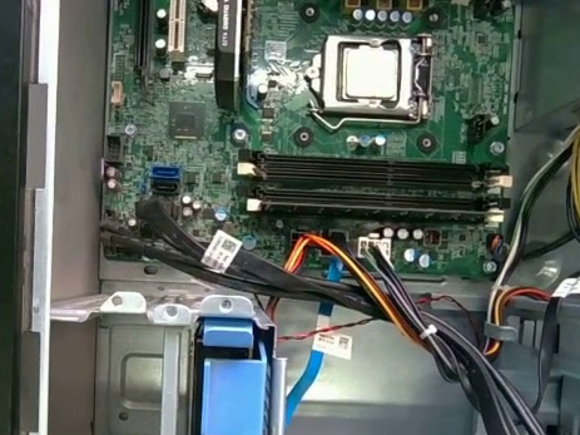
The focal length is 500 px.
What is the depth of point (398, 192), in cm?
29.7
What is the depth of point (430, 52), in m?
0.294
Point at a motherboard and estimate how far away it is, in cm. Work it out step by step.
Location: (281, 110)
Opposite edges: (107, 121), (508, 132)
Apparent size = √((508 - 107)² + (132 - 121)²) = 401 px
Actual size ≈ 24.3 cm
Distance = focal length · actual size / apparent size = 500 · 24.3 / 401 = 30.3 cm
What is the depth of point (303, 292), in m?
0.249
